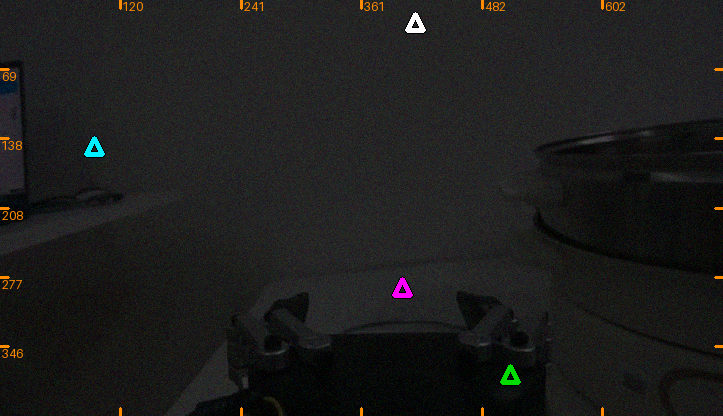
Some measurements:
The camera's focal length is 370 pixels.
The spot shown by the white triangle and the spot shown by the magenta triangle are 449 mm apart.
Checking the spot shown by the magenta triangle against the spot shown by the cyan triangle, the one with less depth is the spot shown by the magenta triangle.
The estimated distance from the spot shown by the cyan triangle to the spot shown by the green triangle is 841 mm.
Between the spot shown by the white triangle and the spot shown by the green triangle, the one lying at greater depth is the spot shown by the white triangle.
